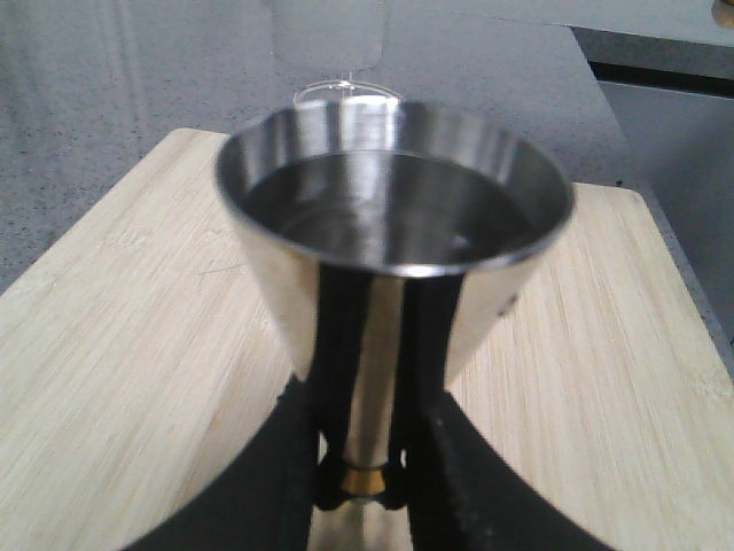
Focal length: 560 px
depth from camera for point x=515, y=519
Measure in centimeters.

About 6.9 centimetres.

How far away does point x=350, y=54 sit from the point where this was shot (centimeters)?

54.4 centimetres from the camera.

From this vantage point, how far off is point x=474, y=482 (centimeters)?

Depth: 7.5 centimetres.

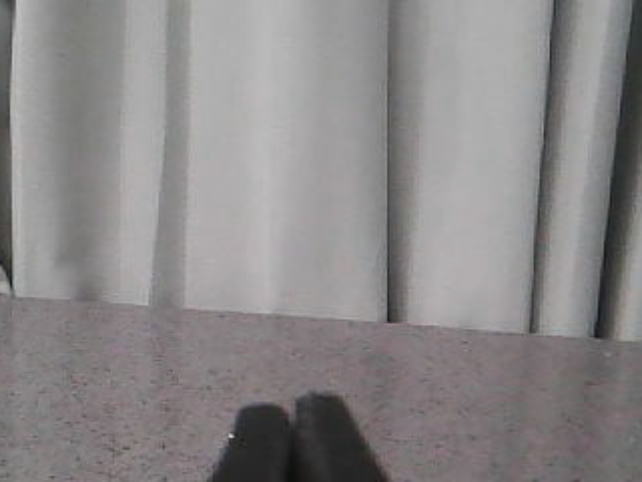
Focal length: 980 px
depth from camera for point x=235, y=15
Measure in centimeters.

About 72.7 centimetres.

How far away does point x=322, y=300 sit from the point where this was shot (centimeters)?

76.4 centimetres from the camera.

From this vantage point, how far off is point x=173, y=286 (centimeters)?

Depth: 79.0 centimetres.

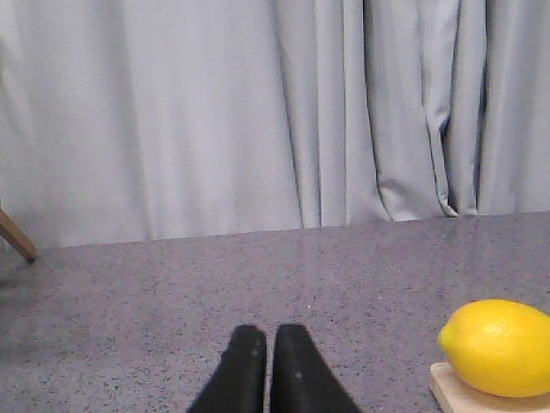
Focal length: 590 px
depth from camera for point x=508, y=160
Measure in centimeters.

About 75.9 centimetres.

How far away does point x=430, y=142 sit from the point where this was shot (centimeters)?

72.1 centimetres from the camera.

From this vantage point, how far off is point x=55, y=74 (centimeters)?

Depth: 66.6 centimetres.

